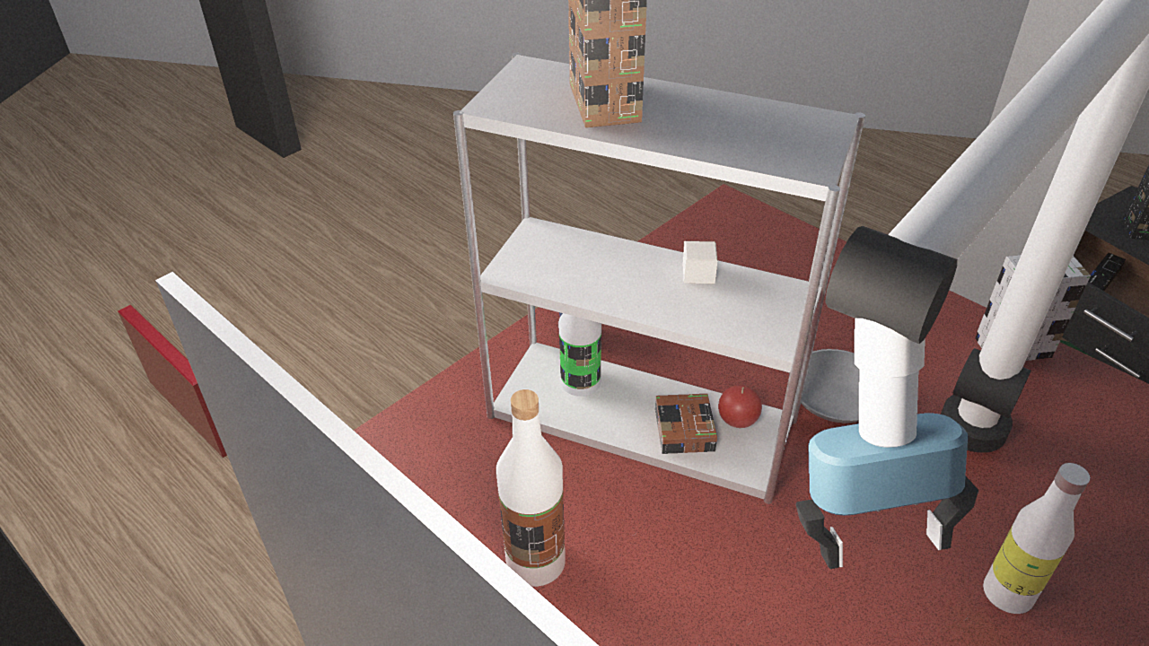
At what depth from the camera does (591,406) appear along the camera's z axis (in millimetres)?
1353

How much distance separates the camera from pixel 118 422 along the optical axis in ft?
8.581

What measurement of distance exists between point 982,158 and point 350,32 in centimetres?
366.7

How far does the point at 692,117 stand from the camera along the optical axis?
101.2 centimetres

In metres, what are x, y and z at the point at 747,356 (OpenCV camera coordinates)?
(0.206, 0.040, 1.092)

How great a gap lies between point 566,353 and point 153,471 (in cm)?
166.1

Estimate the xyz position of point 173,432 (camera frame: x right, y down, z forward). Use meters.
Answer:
(-1.133, 0.308, 2.585)

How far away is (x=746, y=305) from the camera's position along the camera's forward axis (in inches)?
45.17

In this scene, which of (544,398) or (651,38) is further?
(651,38)

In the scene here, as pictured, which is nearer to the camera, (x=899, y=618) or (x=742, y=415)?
(x=899, y=618)

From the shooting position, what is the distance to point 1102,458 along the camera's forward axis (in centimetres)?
129.1

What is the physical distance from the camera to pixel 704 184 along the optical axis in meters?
3.489

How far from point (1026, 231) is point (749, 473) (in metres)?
1.854

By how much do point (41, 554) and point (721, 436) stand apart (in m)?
1.874

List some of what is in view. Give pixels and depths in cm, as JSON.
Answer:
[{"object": "bottle", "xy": [580, 354], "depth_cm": 131.1}]

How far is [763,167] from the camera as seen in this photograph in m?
0.936

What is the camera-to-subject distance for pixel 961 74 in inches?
139.94

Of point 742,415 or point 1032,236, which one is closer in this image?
point 1032,236
